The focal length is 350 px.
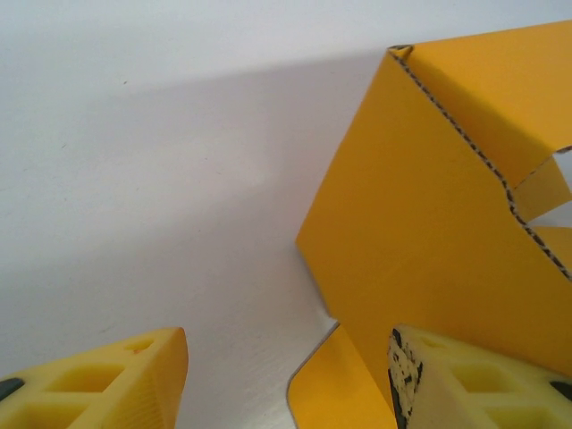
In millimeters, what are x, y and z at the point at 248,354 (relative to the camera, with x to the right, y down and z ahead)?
(-14, 56, 141)

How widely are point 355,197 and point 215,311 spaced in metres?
0.075

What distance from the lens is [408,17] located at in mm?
273

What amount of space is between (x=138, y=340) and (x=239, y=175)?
0.104 metres

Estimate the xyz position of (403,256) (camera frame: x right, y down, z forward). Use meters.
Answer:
(0.033, 0.011, 0.094)

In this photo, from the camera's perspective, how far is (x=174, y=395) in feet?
0.278

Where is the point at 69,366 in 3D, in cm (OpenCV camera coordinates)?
(-4.2, 3.0, 6.8)

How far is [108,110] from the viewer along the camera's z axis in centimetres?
16.1

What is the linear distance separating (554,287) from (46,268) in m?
0.152

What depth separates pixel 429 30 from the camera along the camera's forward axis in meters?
0.275

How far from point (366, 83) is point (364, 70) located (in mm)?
11

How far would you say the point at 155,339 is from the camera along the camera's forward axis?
3.19 inches

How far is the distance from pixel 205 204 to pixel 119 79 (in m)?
0.075

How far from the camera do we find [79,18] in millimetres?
175

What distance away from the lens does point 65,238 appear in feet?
0.443

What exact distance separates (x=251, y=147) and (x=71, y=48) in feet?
0.320

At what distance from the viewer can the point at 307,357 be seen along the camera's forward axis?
148mm

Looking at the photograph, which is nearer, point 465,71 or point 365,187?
point 465,71

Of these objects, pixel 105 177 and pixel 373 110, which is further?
pixel 105 177

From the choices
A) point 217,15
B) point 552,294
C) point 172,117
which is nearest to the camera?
point 552,294

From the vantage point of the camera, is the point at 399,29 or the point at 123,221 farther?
the point at 399,29

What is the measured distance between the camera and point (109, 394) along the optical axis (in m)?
0.060

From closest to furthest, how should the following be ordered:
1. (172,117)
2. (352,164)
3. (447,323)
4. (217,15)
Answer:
(447,323) < (352,164) < (172,117) < (217,15)
